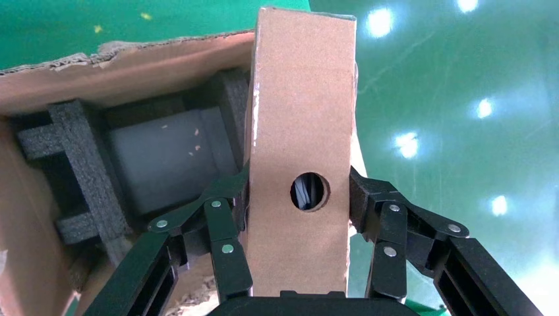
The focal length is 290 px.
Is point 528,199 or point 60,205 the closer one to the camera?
point 60,205

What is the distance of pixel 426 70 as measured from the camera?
77.5cm

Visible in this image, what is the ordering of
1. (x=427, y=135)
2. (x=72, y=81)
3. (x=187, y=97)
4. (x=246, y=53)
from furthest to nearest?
(x=427, y=135) > (x=187, y=97) > (x=246, y=53) > (x=72, y=81)

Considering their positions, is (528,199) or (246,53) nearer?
(246,53)

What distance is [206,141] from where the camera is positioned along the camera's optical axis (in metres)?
0.59

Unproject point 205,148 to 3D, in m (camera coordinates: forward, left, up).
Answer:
(0.591, 0.155, 0.026)

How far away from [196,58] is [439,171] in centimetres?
73.8

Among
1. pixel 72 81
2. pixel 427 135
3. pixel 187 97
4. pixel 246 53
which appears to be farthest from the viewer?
pixel 427 135

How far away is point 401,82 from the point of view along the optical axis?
0.75 metres

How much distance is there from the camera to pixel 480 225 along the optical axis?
910mm

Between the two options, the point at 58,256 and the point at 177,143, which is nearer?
the point at 58,256

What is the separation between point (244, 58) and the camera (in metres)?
0.47

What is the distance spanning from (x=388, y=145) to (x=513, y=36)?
566 millimetres

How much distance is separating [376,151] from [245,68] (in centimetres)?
40.9

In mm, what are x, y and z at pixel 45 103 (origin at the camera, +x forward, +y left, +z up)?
(382, 316, 78)

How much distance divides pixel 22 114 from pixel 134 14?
0.24m

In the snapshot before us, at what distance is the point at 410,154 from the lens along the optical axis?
783 millimetres

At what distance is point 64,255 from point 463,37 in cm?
104.7

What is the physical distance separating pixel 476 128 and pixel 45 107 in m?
1.03

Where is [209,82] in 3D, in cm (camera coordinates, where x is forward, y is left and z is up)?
(56.4, 14.0, 15.4)

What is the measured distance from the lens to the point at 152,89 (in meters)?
0.50

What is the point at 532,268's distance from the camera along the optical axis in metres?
1.02

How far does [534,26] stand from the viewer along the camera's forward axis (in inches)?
35.65
